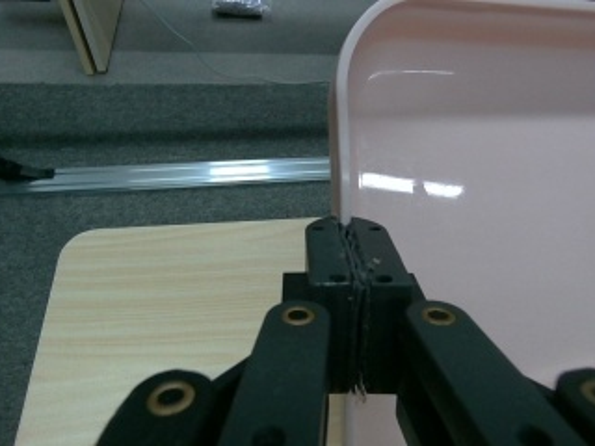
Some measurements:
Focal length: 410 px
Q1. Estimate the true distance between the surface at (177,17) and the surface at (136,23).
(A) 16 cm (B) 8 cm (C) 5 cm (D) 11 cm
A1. A

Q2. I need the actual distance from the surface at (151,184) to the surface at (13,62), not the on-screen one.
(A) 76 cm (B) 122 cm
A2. A

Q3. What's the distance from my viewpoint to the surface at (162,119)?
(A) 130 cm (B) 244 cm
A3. A

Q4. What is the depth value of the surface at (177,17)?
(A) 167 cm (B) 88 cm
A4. A

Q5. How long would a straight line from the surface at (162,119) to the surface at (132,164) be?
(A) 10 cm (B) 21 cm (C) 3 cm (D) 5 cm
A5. B

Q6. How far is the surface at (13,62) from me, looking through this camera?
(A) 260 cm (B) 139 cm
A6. B

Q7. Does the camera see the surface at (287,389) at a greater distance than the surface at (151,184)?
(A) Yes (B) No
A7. B

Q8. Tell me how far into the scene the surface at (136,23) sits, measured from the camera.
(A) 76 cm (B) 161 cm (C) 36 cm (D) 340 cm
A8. B

